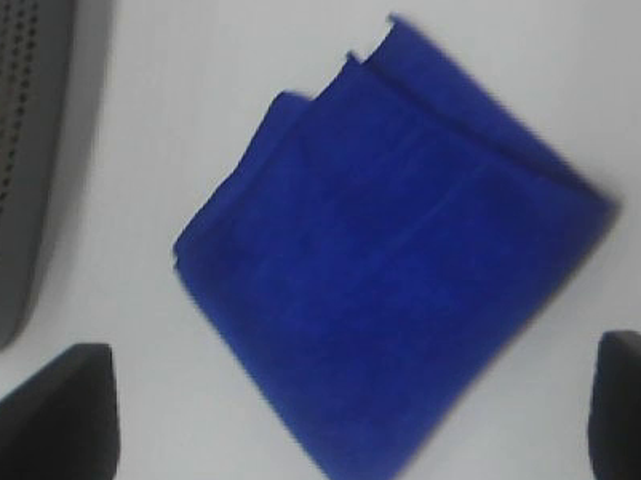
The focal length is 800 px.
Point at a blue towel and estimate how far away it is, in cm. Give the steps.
Location: (390, 224)
Opposite edges: (254, 379), (494, 104)
Size in pixels = sqrt((494 - 254)^2 + (379 - 104)^2) = 365 px
Actual size ≈ 17.8 cm
Distance = focal length * actual size / size in pixels = 800 * 17.8 / 365 = 39.0 cm
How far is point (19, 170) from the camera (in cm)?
49.9
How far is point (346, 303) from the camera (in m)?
0.38
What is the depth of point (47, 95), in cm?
52.1
